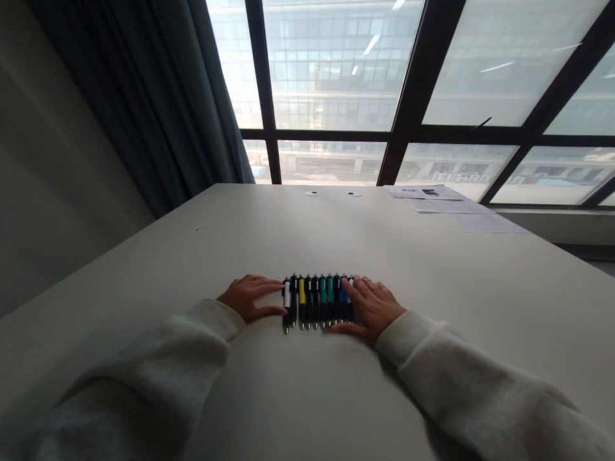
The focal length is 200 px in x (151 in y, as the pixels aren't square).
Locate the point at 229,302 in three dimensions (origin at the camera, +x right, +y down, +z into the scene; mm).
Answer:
(-129, 158, 339)

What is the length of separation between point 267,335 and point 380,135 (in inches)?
58.35

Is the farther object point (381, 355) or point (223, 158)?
point (223, 158)

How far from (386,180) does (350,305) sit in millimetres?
1341

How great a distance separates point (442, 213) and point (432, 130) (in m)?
0.943

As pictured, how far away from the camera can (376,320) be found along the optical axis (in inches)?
11.99

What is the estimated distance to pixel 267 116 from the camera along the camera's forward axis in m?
1.208

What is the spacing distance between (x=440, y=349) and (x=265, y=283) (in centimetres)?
28.5

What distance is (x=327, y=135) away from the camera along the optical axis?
48.70 inches

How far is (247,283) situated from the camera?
14.38 inches

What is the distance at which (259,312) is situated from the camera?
344 mm

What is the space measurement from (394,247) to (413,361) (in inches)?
13.93

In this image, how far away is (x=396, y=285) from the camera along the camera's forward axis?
1.360ft

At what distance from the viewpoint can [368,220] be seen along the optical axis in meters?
0.694

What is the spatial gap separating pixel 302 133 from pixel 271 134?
0.195 metres

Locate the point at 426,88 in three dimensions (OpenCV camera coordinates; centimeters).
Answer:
(65.1, -103.4, 105.8)

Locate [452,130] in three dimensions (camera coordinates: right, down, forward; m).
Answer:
(0.941, -0.869, 1.255)

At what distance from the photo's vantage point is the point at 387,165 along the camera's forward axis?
1.360m

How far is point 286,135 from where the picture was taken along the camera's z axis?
125.2 centimetres
